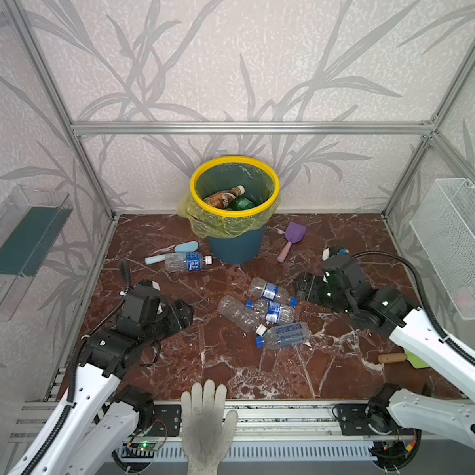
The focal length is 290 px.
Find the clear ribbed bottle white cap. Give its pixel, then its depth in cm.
(247, 318), 87.7 cm
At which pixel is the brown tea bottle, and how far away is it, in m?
(219, 200), 0.978 m
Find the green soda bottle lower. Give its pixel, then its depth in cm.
(237, 204), 103.1 cm
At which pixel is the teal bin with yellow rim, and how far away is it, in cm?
(246, 249), 111.3 cm
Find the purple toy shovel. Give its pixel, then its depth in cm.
(295, 232), 116.7 cm
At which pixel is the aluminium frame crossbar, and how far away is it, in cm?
(80, 128), 96.0 cm
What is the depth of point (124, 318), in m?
0.554
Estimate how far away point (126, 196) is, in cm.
122.6
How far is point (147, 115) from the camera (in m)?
0.958
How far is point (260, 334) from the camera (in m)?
0.872
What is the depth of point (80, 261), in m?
1.062
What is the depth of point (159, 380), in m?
0.821
